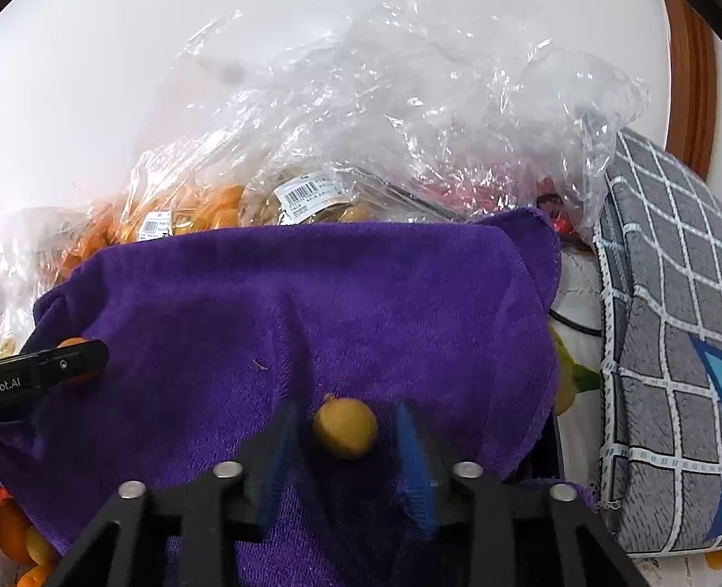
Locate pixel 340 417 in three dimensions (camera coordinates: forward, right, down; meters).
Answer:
(0.110, -0.007, 0.044)

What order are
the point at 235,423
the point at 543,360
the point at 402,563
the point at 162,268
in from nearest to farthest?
the point at 402,563
the point at 543,360
the point at 235,423
the point at 162,268

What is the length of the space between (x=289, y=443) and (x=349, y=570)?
5.2 centimetres

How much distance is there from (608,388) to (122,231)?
426 millimetres

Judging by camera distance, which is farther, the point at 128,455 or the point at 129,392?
the point at 129,392

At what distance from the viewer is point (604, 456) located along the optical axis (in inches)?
3.56

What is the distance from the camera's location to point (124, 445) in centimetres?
12.2

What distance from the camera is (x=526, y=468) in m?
0.086

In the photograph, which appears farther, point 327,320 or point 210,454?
point 327,320

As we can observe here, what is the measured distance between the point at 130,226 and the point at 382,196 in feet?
0.878

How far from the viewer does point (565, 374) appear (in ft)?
0.458

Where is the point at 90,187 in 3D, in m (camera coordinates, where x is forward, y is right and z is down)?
(0.331, -0.386, -0.167)

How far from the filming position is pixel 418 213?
0.210 m

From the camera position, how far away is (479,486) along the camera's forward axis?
0.063 meters

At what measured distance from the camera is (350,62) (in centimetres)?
22.6

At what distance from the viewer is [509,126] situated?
17.2cm

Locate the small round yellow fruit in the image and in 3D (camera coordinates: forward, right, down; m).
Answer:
(345, 428), at (0.107, -0.005, 0.047)

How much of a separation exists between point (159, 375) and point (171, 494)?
0.118 metres
